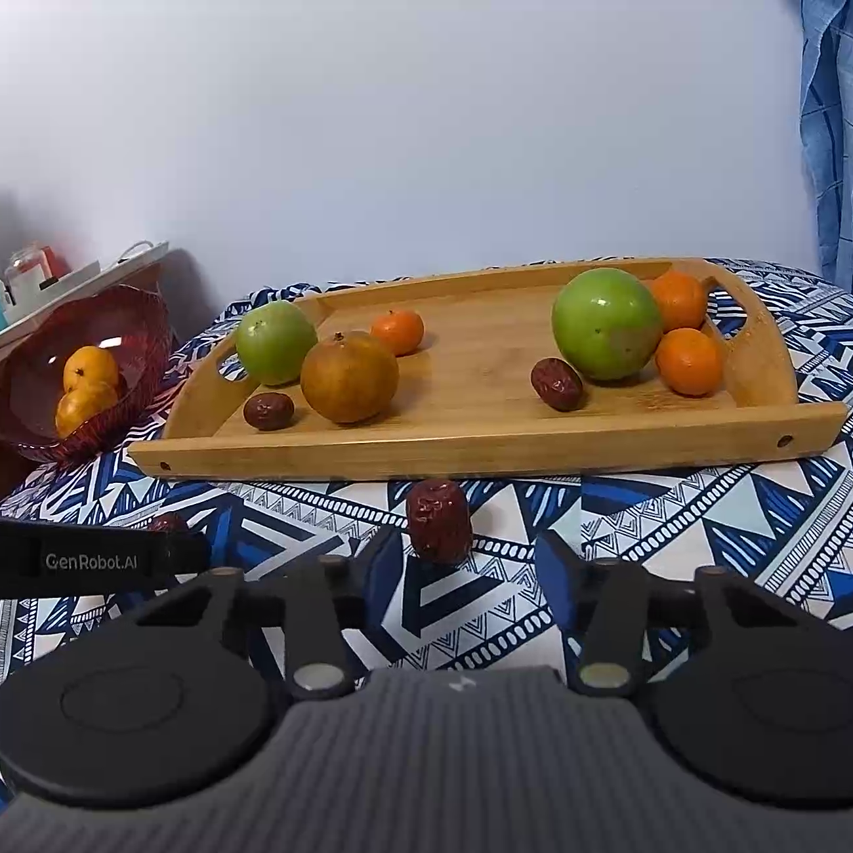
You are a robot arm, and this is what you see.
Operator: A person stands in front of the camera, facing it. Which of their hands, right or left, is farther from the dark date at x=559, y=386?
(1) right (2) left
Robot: 1
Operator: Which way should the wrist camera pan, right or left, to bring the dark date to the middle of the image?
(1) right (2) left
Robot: 1
